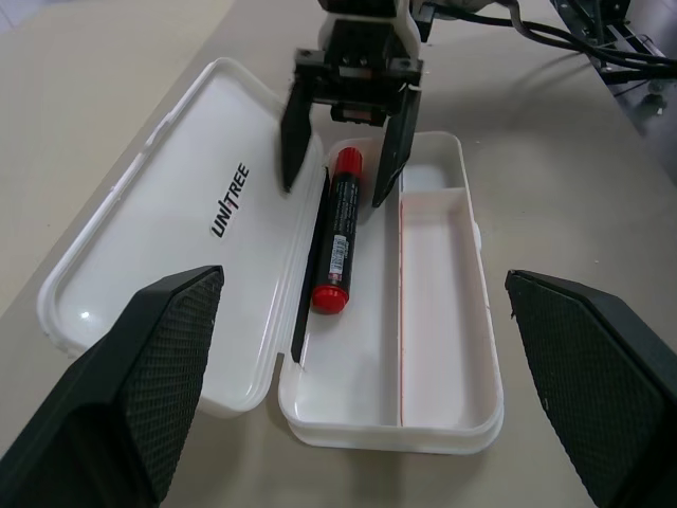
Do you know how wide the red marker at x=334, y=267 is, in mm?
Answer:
17 millimetres
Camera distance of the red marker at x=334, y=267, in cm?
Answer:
22.3 centimetres
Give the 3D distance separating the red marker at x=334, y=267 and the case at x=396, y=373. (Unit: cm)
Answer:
6.5 centimetres
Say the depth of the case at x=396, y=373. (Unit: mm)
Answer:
188 millimetres
